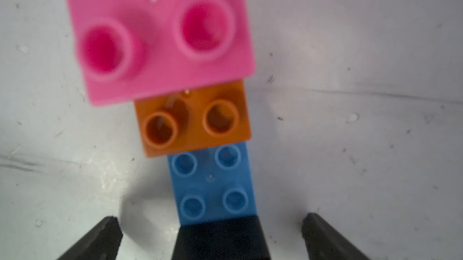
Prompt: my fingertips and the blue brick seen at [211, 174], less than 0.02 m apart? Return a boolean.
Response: False

